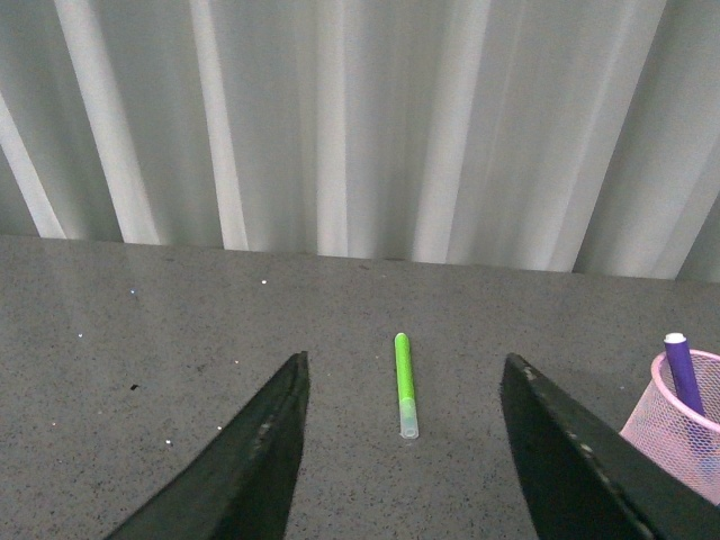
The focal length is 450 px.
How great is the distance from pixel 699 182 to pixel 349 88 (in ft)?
1.548

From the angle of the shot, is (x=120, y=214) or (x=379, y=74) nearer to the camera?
(x=379, y=74)

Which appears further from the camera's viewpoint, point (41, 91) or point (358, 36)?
point (41, 91)

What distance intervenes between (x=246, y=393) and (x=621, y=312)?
0.490 meters

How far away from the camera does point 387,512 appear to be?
34.6cm

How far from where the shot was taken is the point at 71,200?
0.696 m

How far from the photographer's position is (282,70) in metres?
0.571

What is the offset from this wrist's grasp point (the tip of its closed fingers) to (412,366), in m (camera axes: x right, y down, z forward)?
(0.048, 0.076, 0.386)

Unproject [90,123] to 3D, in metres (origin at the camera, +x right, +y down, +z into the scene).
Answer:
(-0.364, -0.207, 0.601)

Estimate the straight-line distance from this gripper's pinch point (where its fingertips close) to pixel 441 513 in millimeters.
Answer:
299

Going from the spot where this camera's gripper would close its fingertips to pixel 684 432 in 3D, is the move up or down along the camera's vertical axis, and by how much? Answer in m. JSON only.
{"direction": "down", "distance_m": 0.092}

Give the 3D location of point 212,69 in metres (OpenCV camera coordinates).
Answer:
(-0.176, -0.247, 0.532)

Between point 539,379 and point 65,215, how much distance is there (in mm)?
795

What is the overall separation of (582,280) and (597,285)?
0.072 feet

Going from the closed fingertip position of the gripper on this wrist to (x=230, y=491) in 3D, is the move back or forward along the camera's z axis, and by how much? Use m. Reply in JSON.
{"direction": "back", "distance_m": 0.041}

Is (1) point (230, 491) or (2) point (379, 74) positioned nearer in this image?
(1) point (230, 491)

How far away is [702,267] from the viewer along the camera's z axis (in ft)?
2.228

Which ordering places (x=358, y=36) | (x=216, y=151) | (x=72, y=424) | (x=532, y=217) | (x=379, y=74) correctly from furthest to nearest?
(x=532, y=217), (x=216, y=151), (x=379, y=74), (x=358, y=36), (x=72, y=424)

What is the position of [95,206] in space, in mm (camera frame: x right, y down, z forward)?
(-427, -113, 719)

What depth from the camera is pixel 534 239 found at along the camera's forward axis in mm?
660

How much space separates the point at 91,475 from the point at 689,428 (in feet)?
1.511

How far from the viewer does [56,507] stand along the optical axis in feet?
1.112

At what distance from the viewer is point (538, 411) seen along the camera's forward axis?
0.081m

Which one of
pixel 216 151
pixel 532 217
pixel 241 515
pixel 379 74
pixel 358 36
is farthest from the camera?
pixel 532 217

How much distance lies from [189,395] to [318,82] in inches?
15.37

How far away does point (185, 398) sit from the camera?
43.7 centimetres

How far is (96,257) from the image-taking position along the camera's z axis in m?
0.667
